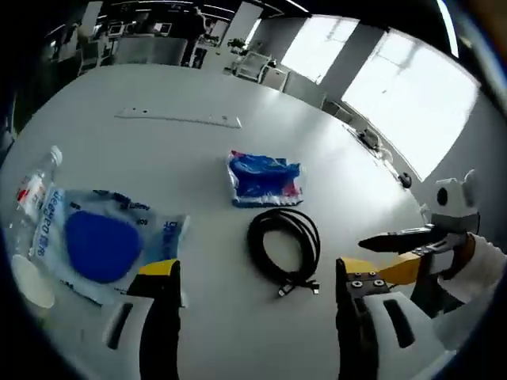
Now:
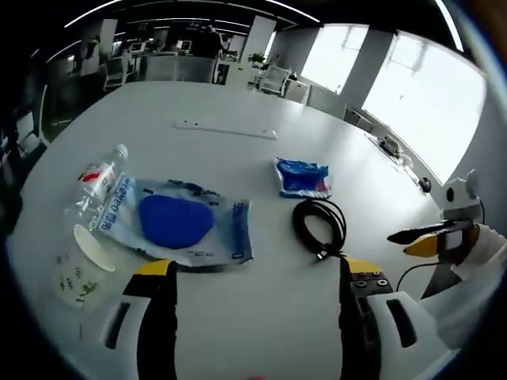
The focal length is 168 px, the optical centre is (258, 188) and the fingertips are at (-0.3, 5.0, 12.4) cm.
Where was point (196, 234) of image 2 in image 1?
[122, 265]
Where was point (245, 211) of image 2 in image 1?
[178, 234]
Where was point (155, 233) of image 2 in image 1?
[81, 263]
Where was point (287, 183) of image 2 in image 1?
[243, 187]
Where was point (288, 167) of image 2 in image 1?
[245, 166]
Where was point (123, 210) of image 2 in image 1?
[54, 232]
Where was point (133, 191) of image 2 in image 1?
[62, 207]
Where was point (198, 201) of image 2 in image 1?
[124, 219]
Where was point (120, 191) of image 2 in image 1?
[48, 207]
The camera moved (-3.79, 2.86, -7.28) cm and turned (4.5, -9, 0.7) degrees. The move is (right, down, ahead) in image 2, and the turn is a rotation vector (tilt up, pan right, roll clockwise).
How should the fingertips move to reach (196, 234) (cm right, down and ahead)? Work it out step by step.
Match in image 1: (122, 265)
Lens distortion: too large to triangulate
Depth ≈ 19.4 cm
Right of the camera ≈ -7.7 cm
Down from the camera ≈ 5.8 cm
Offset = (right, down, depth) - fingertips = (-7.7, 5.8, 19.4) - (-0.3, 5.0, 12.4) = (-7.4, 0.8, 7.0) cm
Is that point where the fingertips would close? no
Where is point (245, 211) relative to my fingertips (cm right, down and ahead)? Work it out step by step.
Match in image 1: (178, 234)
Lens distortion: too large to triangulate
Depth ≈ 22.4 cm
Right of the camera = (x - centre x) · depth / focal length = (245 - 258) · 22.4 / 168 = -1.7 cm
Down from the camera = (y - centre y) · depth / focal length = (211 - 188) · 22.4 / 168 = 3.1 cm
Offset = (right, down, depth) - fingertips = (-1.7, 3.1, 22.4) - (-0.3, 5.0, 12.4) = (-1.4, -1.9, 10.0) cm
Is that point where the fingertips would close? no
